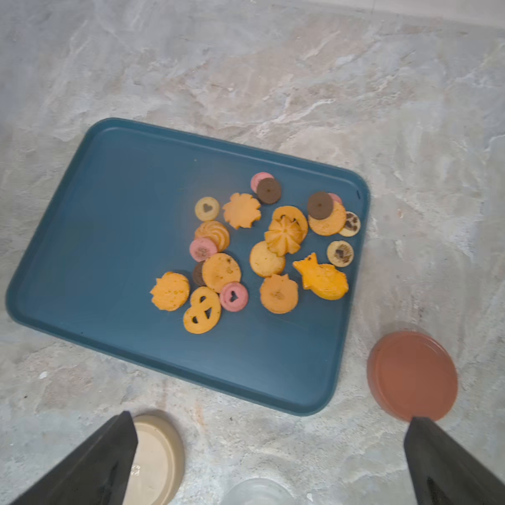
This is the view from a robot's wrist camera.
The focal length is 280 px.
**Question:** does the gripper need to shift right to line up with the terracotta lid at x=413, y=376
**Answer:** Yes

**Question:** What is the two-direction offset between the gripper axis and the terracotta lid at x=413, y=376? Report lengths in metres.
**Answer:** 0.144 m to the right, 0.130 m down

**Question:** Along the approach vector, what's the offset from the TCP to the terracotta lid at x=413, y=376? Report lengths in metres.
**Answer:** 0.148 m

